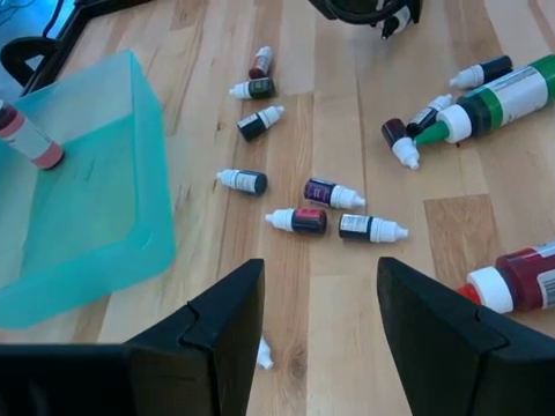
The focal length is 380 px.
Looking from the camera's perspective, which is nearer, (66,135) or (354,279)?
(354,279)

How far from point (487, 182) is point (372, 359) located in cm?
15.6

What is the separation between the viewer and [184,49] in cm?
50.5

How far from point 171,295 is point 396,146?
0.715 feet

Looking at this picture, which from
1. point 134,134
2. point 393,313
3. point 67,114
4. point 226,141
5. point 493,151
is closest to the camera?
point 393,313

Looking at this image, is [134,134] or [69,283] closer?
[69,283]

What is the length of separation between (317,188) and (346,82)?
0.467 ft

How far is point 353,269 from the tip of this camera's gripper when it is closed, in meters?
0.168

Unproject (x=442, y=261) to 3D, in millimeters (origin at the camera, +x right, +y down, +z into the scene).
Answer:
(113, 37, 253)

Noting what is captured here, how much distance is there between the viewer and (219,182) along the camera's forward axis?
0.357 metres

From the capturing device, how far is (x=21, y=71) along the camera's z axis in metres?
0.602

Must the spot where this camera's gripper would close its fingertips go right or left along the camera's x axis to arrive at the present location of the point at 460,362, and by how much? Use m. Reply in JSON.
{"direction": "right", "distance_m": 0.018}

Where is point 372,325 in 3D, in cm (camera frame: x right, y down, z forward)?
(6.3, 7.8, 24.6)

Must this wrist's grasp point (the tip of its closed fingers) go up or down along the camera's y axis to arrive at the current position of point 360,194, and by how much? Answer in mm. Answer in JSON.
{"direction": "up", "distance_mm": 31}

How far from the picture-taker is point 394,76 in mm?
360

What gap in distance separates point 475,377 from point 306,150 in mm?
296

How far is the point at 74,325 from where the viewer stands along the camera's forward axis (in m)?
0.319

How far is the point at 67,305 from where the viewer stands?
0.320m

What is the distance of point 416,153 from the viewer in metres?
0.292

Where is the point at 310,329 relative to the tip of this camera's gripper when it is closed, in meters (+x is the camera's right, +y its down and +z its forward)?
(0.009, 0.064, 0.148)

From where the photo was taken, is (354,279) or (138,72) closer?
(354,279)

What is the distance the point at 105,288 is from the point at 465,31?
16.20 inches

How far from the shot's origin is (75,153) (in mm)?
450

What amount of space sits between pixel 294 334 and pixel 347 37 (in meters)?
0.325

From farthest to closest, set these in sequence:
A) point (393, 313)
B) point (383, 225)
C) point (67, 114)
point (67, 114) → point (383, 225) → point (393, 313)

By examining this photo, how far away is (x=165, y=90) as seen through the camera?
0.465 metres

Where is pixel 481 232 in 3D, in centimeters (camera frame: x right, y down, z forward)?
(14.2, 1.7, 25.5)
